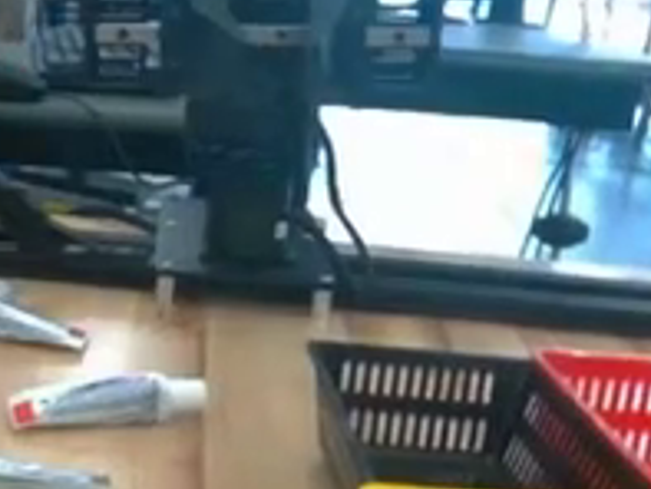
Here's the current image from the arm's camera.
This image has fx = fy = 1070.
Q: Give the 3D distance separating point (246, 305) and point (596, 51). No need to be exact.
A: About 0.63 m apart.
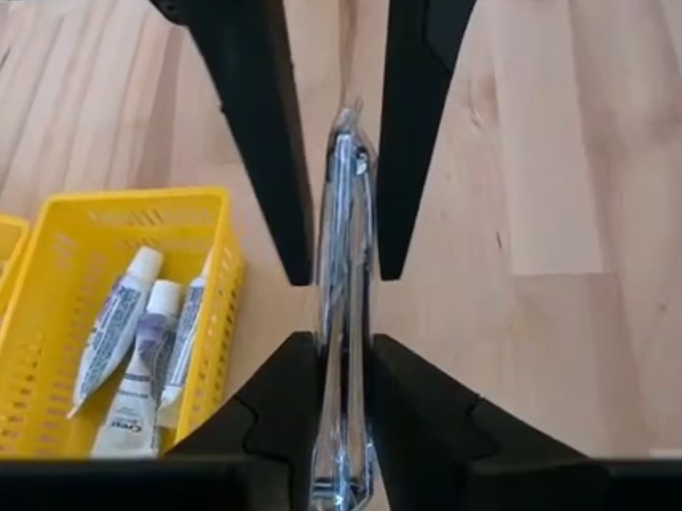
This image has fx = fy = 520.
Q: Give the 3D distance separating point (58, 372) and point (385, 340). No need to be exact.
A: About 0.24 m apart.
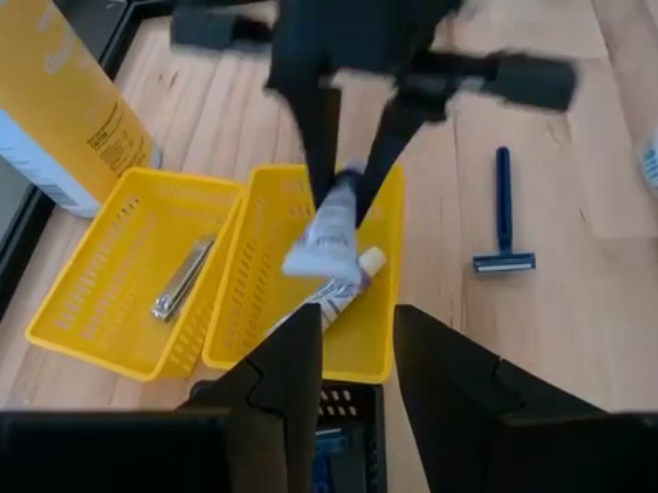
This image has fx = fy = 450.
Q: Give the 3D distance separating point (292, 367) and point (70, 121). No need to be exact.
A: About 0.34 m apart.
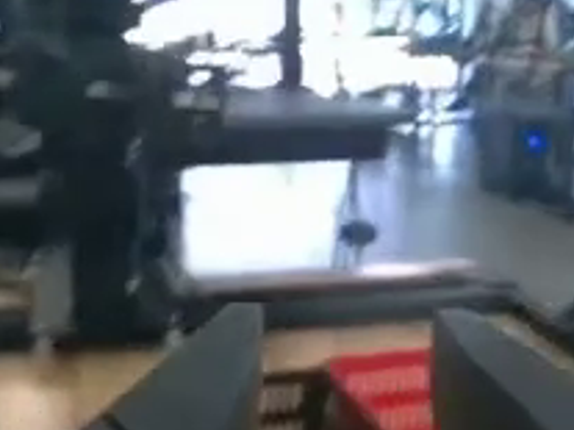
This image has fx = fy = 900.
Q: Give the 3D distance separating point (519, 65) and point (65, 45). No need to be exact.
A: About 4.32 m apart.
